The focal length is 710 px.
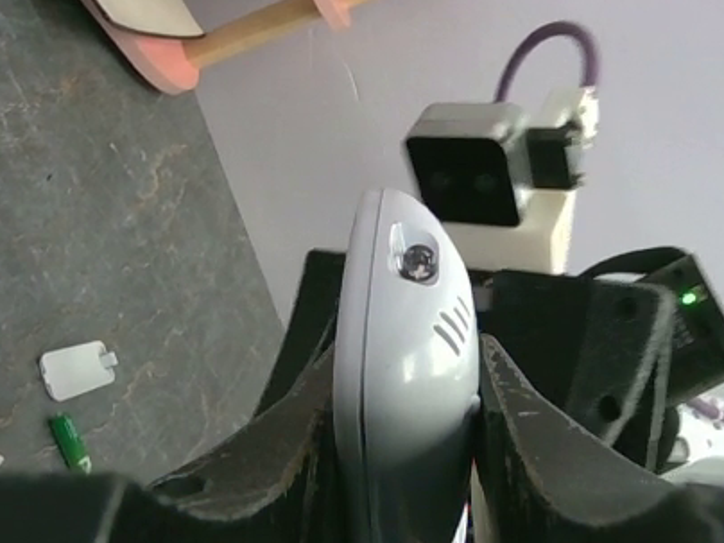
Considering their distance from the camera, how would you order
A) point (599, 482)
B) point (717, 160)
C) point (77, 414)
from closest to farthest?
point (599, 482) → point (77, 414) → point (717, 160)

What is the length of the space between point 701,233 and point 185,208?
556 millimetres

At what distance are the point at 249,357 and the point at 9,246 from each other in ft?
0.99

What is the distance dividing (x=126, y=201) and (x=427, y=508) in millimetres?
506

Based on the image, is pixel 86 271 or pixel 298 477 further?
pixel 86 271

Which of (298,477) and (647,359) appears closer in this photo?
(298,477)

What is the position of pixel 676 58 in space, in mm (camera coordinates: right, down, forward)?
(347, -236, 742)

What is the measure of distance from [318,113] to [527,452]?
0.75 metres

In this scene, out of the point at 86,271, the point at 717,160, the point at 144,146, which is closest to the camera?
the point at 86,271

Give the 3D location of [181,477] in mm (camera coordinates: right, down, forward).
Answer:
(-20, 23, 79)

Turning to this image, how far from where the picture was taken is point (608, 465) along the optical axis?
0.08m

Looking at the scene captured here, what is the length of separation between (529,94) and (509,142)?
0.57 meters

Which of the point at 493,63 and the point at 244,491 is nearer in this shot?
the point at 244,491

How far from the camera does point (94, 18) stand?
0.61 m

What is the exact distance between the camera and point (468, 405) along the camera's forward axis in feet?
0.32

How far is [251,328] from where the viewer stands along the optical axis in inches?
28.03

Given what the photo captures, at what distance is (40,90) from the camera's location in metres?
0.49

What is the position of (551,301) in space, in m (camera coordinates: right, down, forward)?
(0.062, 0.010, 0.224)

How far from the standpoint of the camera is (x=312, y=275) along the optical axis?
0.882 ft

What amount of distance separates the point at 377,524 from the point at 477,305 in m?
0.15

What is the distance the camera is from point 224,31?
698 mm

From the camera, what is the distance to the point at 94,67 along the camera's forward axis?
1.904ft

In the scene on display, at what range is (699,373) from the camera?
27.9cm
